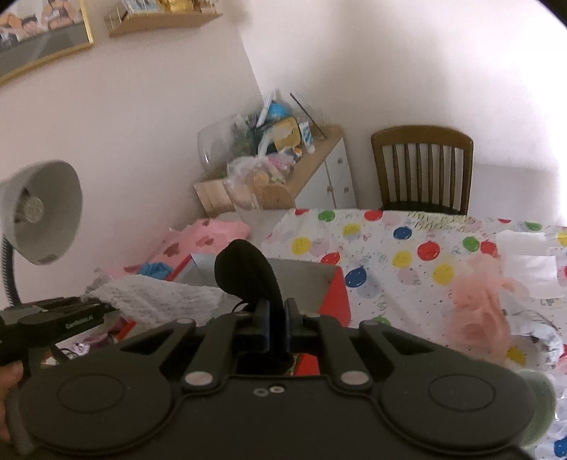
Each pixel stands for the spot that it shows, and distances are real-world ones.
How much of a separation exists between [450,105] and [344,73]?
46.3cm

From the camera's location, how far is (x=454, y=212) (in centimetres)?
95.2

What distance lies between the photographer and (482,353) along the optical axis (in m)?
0.243

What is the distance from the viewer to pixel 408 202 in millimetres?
1107

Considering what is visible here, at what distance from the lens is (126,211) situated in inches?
25.14

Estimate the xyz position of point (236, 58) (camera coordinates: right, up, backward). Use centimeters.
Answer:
(-18.2, 81.2, -96.1)

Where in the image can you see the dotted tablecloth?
[389, 247]

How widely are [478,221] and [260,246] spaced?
481mm

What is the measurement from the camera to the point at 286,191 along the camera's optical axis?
68.1 cm

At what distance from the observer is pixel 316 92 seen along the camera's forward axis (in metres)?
1.027

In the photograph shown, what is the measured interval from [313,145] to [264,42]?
1.891ft

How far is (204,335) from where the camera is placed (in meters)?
0.083

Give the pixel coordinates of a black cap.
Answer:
(247, 272)

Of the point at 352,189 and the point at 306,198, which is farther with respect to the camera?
the point at 352,189

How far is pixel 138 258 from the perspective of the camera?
2.220ft

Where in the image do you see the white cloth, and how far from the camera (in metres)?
[159,297], 0.259 metres

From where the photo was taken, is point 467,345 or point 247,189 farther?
point 247,189

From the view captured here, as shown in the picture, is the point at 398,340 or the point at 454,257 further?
the point at 454,257

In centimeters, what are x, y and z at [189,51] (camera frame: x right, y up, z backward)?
(-32.3, 69.0, -73.9)

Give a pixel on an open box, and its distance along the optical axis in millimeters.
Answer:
[337, 293], 308 millimeters

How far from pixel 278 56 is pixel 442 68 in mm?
706
